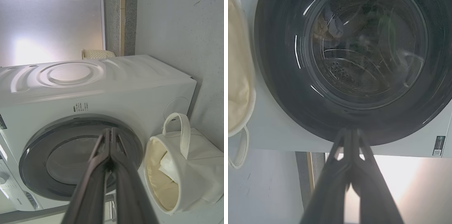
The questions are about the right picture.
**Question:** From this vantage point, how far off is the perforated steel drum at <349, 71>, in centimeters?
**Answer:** 53.3 centimeters

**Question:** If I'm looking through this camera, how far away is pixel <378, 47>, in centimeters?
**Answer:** 50.0 centimeters

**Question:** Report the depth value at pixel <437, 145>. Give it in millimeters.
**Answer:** 554 millimeters

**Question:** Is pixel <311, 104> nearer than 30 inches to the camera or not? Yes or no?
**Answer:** yes

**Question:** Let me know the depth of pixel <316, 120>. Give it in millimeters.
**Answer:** 532 millimeters

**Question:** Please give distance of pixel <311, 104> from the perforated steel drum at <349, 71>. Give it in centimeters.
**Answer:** 13.1 centimeters

